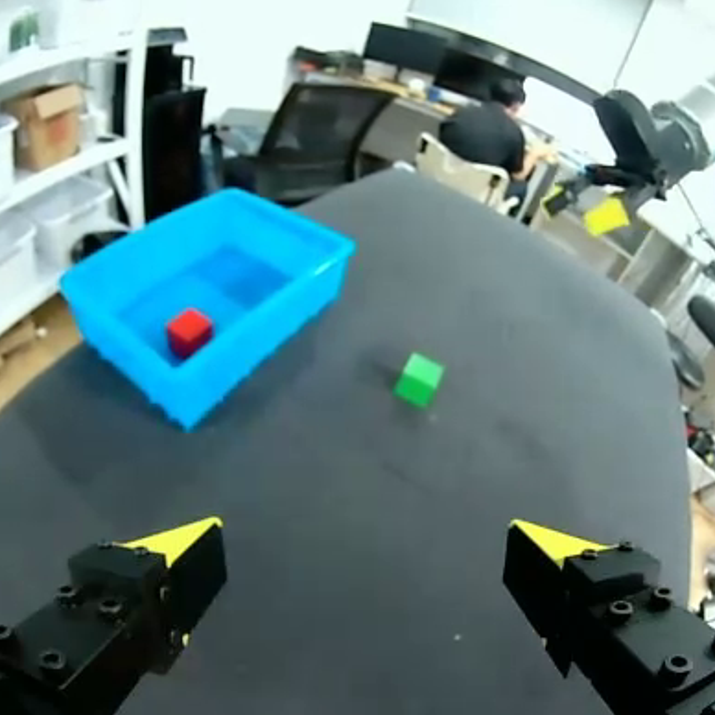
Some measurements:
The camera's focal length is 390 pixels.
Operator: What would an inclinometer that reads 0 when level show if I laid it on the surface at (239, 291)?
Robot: 1°
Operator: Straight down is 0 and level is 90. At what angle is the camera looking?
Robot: 45°
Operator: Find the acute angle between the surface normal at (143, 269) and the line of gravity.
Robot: 85°
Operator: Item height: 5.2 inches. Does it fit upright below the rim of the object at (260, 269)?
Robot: Nope
